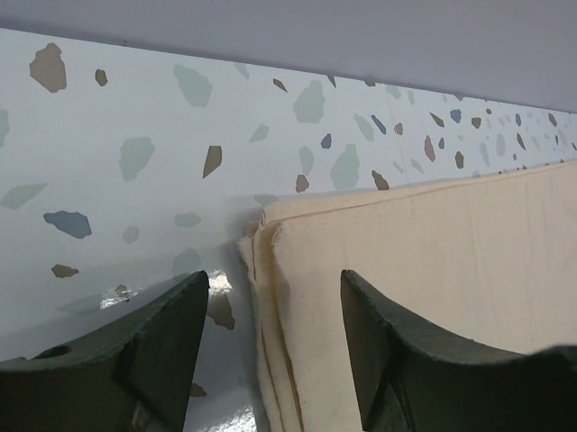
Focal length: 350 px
From where the picture was taken, the surface at (129, 163) is about 14.6cm away.
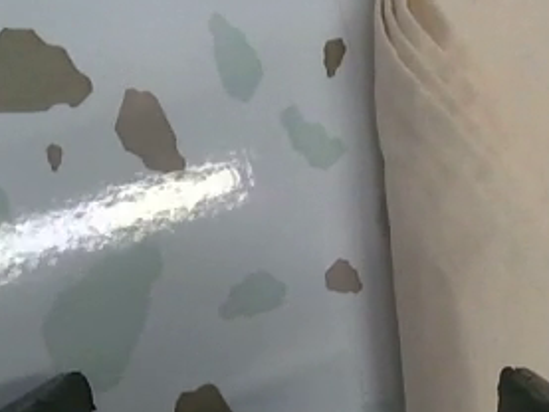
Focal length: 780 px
From where the picture was taken, the surface at (26, 44) is about 15.7cm away.
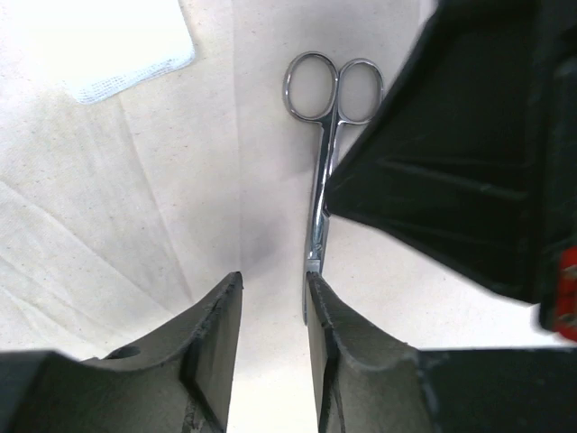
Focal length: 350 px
From where the picture was taken, the surface at (3, 154) is about 12.7cm away.
